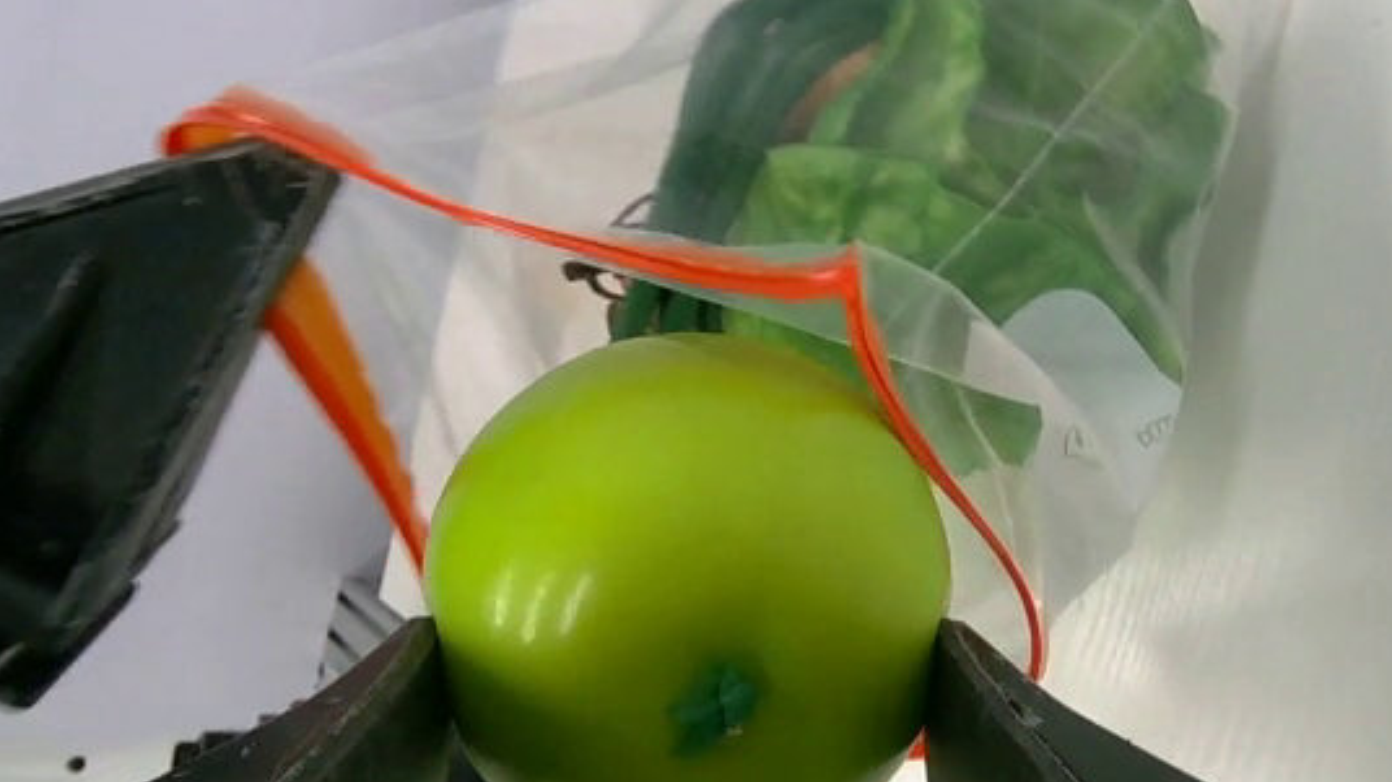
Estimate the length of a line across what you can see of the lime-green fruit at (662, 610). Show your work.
True size: about 6.5 cm
Endpoints: (447, 664), (944, 540)
Apparent size = sqrt((944 - 447)^2 + (664 - 540)^2) = 512 px
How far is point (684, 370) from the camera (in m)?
0.130
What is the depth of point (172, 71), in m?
0.650
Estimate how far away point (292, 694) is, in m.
0.776
